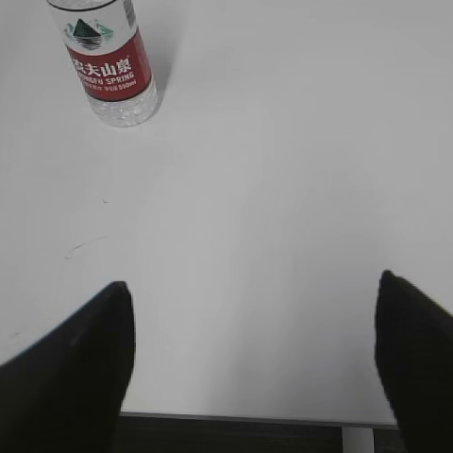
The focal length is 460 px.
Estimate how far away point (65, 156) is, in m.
0.43
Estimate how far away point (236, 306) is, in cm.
34.6
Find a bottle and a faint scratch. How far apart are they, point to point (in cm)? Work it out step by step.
Bottle: at (100, 32), depth ~ 35.8 cm
Faint scratch: at (71, 254), depth ~ 37.1 cm
Difference across the image ~ 17.4 cm
Depth difference = 37.1 - 35.8 = 1.3 cm
Straight-line distance = sqrt(difference across the image**2 + depth difference**2) = sqrt(17.4**2 + 1.3**2) = 17.4 cm
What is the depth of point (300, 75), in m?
0.48
